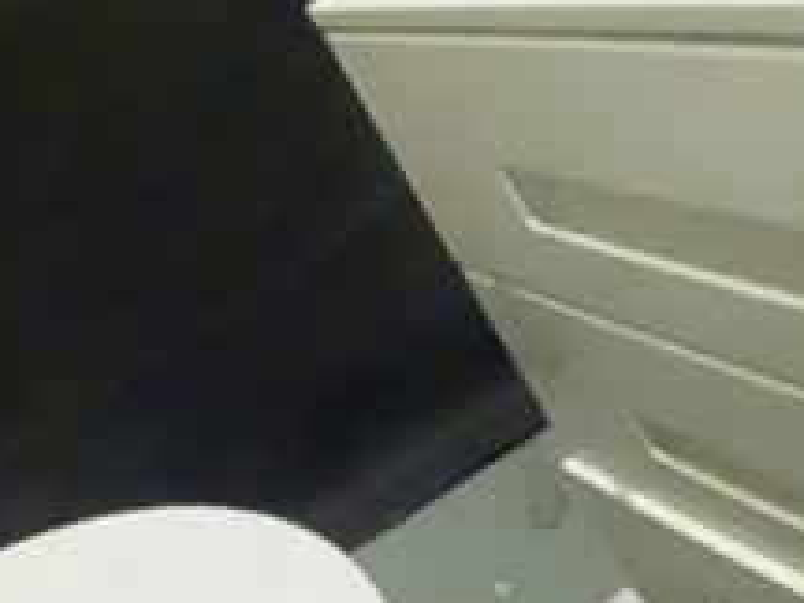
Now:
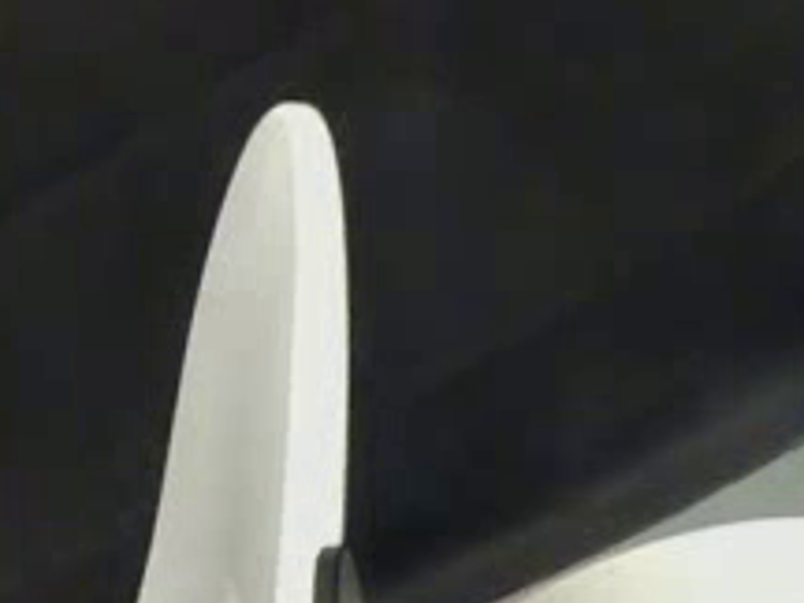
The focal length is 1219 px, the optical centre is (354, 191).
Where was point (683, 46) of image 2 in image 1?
[220, 103]
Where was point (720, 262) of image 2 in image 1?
[288, 332]
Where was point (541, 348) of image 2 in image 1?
[101, 425]
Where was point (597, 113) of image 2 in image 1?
[131, 174]
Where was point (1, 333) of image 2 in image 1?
out of view
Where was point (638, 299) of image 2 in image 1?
[201, 373]
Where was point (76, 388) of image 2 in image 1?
out of view
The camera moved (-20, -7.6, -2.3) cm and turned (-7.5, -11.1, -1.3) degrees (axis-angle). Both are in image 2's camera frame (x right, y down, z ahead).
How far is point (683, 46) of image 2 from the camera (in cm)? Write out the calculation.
Match in image 1: (220, 103)
Lens distortion: too large to triangulate
Depth ≈ 103.9 cm
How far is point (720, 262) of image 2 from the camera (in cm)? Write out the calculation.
Match in image 1: (288, 332)
Lens distortion: too large to triangulate
Depth ≈ 114.9 cm
